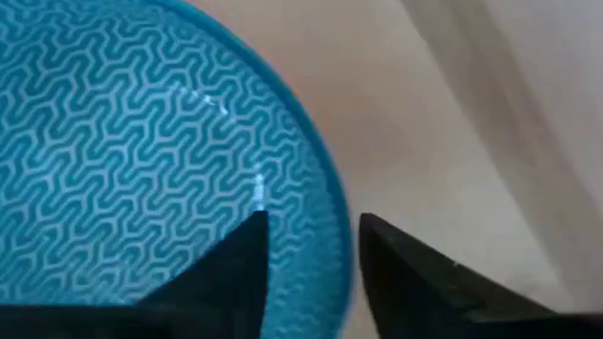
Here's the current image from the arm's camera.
the camera and the light blue patterned bowl @ (81, 146) more than 4.6cm apart?
Answer: yes
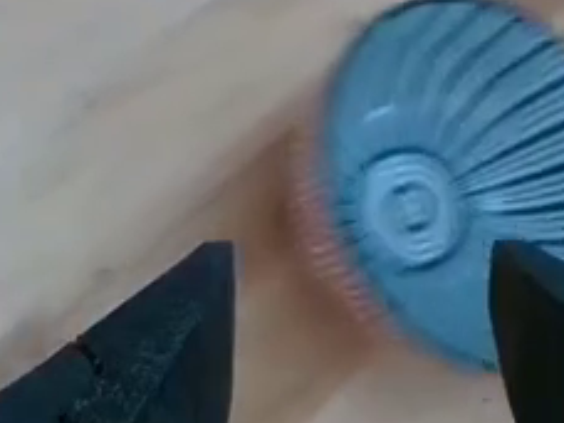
the camera and the striped bowl @ (481, 209) more than 74cm apart?
Answer: no
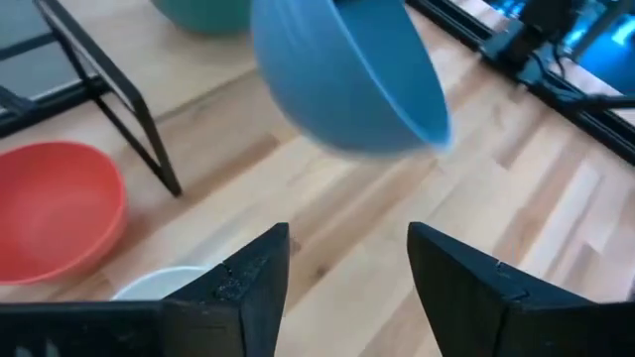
the camera and the spot at (270, 108) more than 29cm apart?
Answer: yes
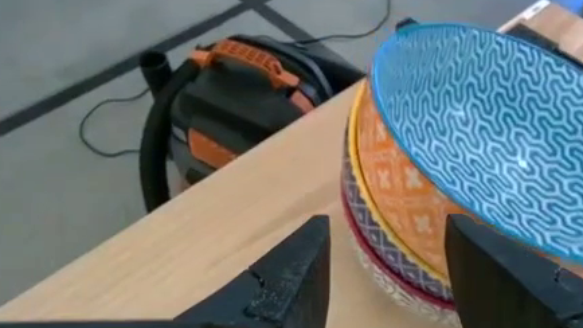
the camera and the spot at (316, 82) more than 200cm apart?
Answer: no
